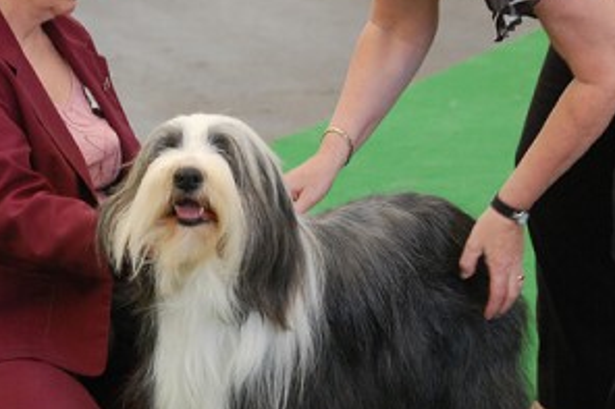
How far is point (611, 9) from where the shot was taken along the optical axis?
2970mm

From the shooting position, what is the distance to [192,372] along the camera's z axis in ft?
10.1

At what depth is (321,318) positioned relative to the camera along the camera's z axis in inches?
124

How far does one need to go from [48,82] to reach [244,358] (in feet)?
2.53

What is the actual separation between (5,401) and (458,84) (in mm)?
3804

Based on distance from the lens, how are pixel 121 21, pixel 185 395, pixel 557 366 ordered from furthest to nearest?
1. pixel 121 21
2. pixel 557 366
3. pixel 185 395

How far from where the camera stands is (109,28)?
25.8 ft

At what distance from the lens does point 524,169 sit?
10.2 ft

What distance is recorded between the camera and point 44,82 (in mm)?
3554

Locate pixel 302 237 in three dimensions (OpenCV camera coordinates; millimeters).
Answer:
(-8, 51, 3087)

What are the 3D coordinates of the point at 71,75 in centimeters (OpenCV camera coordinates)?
(-43, -23, 363)

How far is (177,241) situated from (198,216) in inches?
2.0

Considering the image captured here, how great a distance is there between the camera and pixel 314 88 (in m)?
7.00

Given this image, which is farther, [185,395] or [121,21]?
[121,21]

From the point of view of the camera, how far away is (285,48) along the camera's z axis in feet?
24.9

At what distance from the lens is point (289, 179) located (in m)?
3.35

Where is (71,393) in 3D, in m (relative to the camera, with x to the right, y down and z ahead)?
(-0.40, 0.32, 3.40)

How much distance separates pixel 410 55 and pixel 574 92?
0.56 metres

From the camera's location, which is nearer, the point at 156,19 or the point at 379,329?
the point at 379,329

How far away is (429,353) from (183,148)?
65 centimetres

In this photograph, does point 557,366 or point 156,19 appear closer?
point 557,366

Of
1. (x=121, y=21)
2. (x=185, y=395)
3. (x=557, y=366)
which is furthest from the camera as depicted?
(x=121, y=21)

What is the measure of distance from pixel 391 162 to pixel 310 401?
9.23 ft
